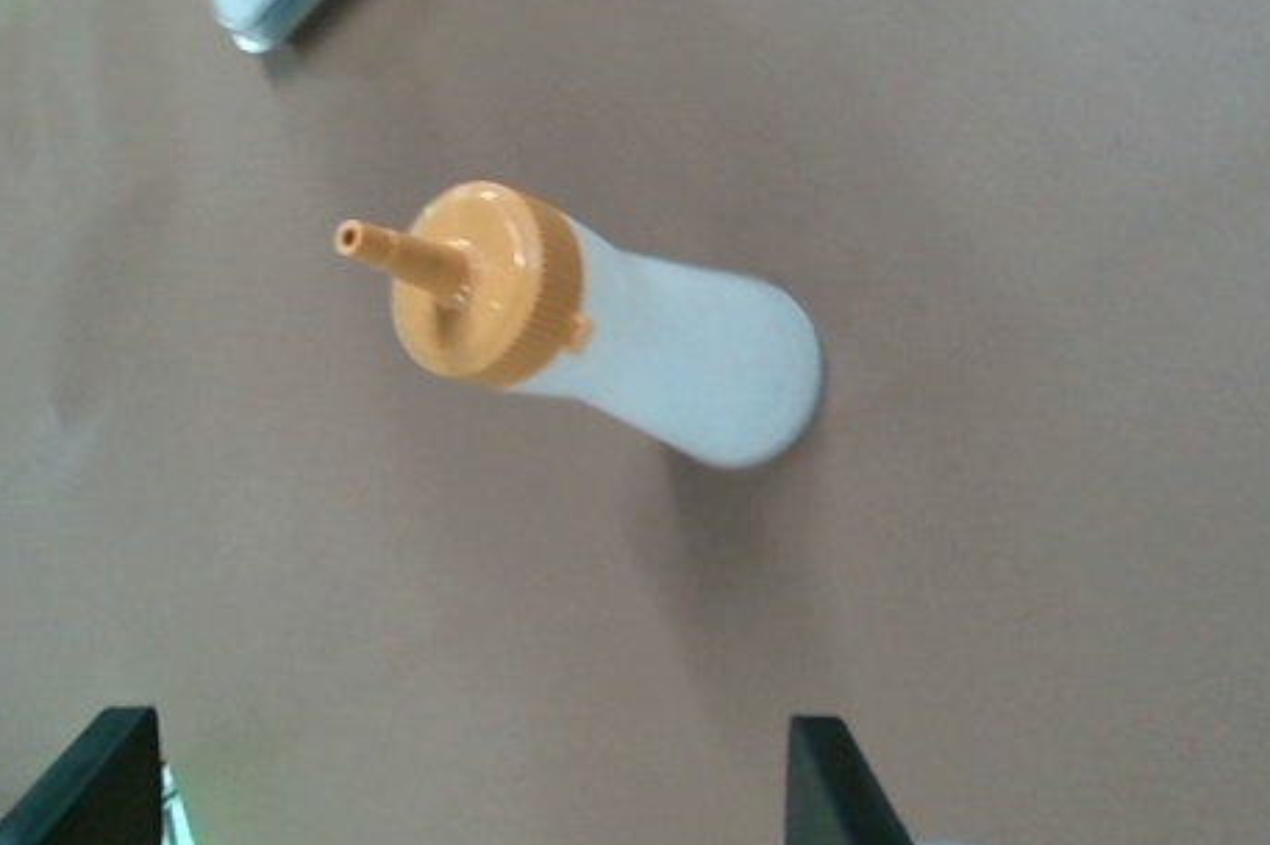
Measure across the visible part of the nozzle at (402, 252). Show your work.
Real size ≈ 3.6 cm
Edges: (344, 222), (470, 287)
Size in the image = √((470 - 344)² + (287 - 222)²) = 142 px
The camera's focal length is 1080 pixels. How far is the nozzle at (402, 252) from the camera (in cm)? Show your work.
Depth = focal length · real size / size in the image = 1080 · 3.6 / 142 = 27.4 cm
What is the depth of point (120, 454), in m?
0.642
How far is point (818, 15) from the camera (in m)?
0.414
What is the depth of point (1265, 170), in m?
0.316
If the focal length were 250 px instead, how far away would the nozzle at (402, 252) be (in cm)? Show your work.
Depth = focal length · real size / size in the image = 250 · 3.6 / 142 = 6.3 cm
